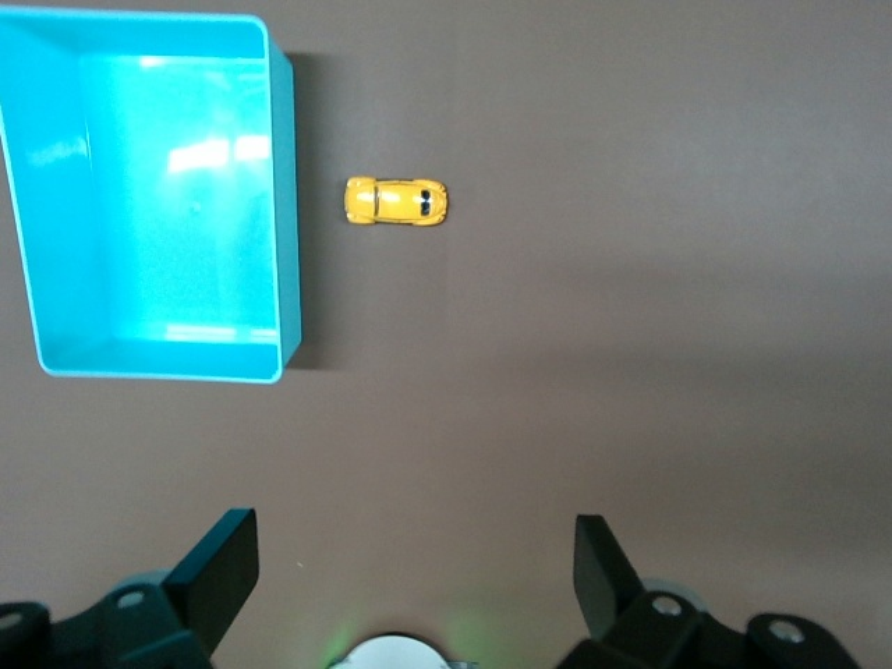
Question: How far back from the lens is the yellow beetle car (inches)?
Answer: 21.4 in.

Question: Find how much the yellow beetle car is above or below the end effector axis, per the wrist camera. In inches, please.
Answer: Up 6.6 in.

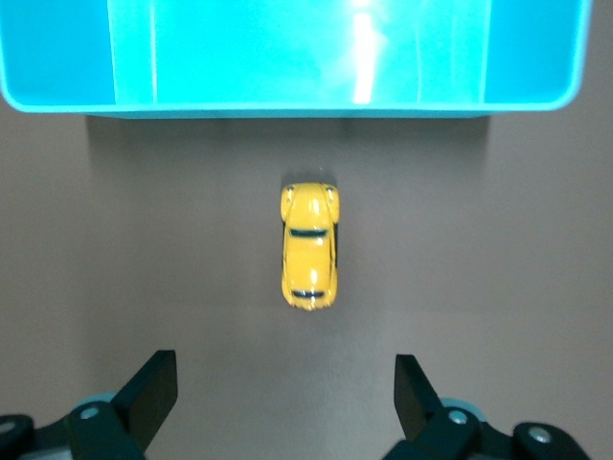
Question: How far back from the lens is the turquoise bin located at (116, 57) (inches)?
Answer: 11.9 in.

Question: Find how much the turquoise bin is above or below the end effector axis, per the wrist camera. In inches, please.
Answer: Up 7.6 in.

